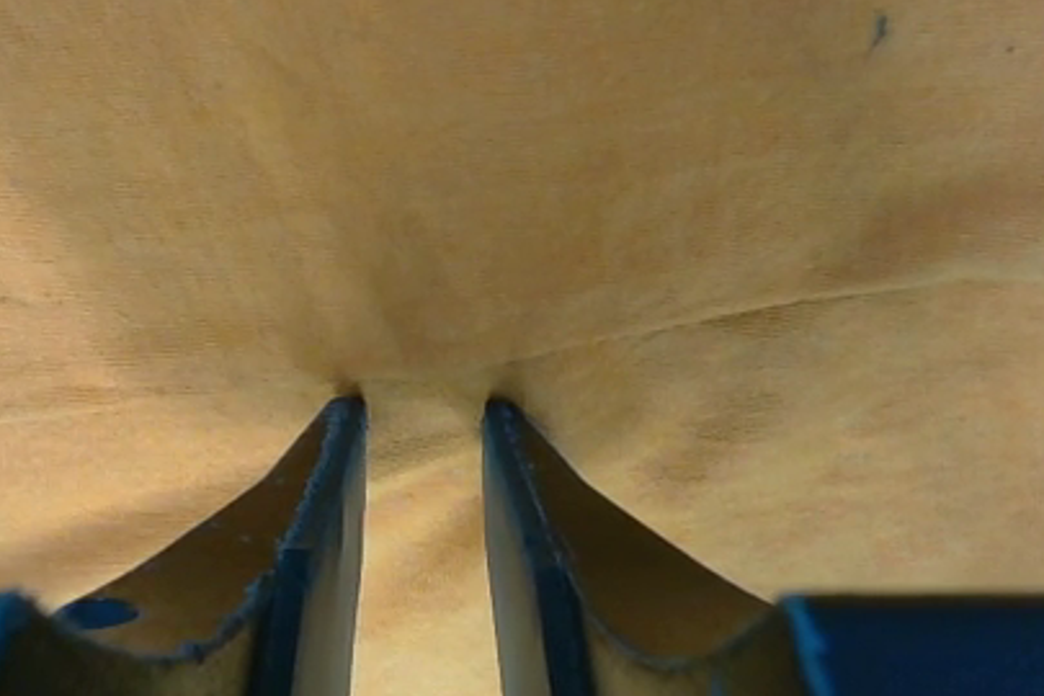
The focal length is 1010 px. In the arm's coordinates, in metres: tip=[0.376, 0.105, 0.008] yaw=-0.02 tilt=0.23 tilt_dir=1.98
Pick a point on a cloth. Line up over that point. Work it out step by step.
Cloth: at (712, 63)
Where the gripper would land: (421, 426)
Offset right in the picture ≈ 0.033 m
Offset up in the picture ≈ 0.060 m
Picture right, in the arm's axes = (cos(yaw), sin(yaw)) = (cos(-0.02), sin(-0.02)) = (1.000, -0.020)
Picture up, in the arm's axes = (-sin(yaw), cos(yaw)) = (0.020, 1.000)
Move = offset right × picture right + offset up × picture up = 0.033 × (1.000, -0.020) + 0.060 × (0.020, 1.000) = (0.034, 0.059) m
New position = tip + move = (0.376, 0.105) + (0.034, 0.059) = (0.410, 0.164) m
Distance to move = √(0.034² + 0.059²) = 0.068 m
Lined up to begin with (within 0.02 m)? 0.068 ≥ 0.02, so no
